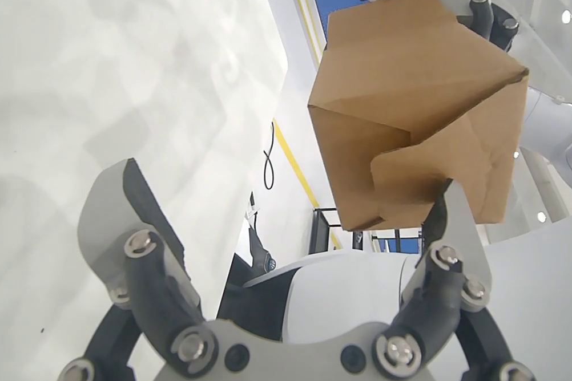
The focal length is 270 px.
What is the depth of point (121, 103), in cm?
21.8
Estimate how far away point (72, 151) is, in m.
0.179
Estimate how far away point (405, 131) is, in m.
0.110
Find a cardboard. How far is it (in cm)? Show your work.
Position in the image: (414, 101)
Opposite edges: (309, 114), (525, 102)
Size in the image = sqrt((525 - 309)^2 + (114 - 102)^2) = 216 px
Real size ≈ 8.0 cm
Distance = focal length * real size / size in the image = 270 * 8.0 / 216 = 10.0 cm
